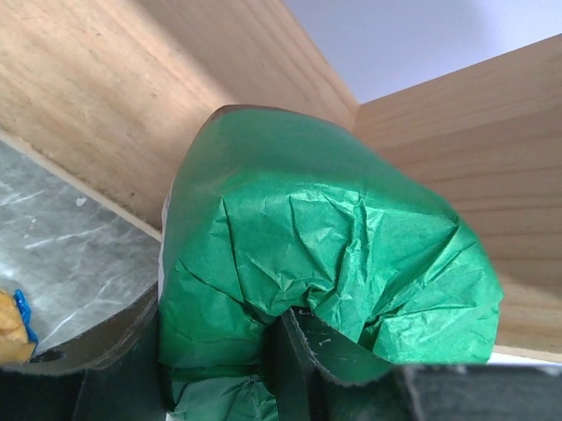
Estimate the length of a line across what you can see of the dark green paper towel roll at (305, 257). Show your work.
True span: about 8.6 cm
Endpoints: (161, 322), (440, 197)
Span in pixels = sqrt((440 - 161)^2 + (322 - 197)^2) = 306 px
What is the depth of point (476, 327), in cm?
11.8
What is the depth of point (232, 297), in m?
0.101
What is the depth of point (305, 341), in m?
0.087
